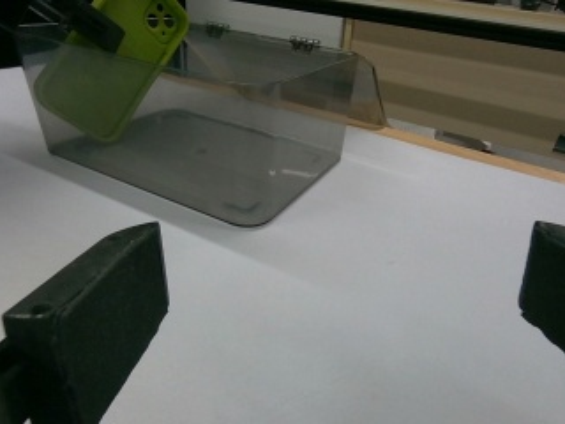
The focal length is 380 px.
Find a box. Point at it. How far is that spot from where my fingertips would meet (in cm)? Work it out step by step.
Where the fingertips would meet: pixel (340, 241), depth ≈ 11.2 cm
Box: pixel (212, 128), depth ≈ 23.5 cm
Forward = object depth − fingertip depth = 23.5 − 11.2 = 12.3 cm
Right of the fingertips ≈ -6.8 cm
Down from the fingertips ≈ -6.0 cm
Straight-line distance = √(forward² + right² + down²) = √(12.3² + (-6.8)² + (-6.0)²) = 15.3 cm
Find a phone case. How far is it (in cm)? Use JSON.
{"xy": [94, 83], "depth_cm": 26.4}
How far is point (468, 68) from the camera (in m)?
1.290
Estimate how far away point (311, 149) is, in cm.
29.5
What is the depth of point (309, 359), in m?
0.181
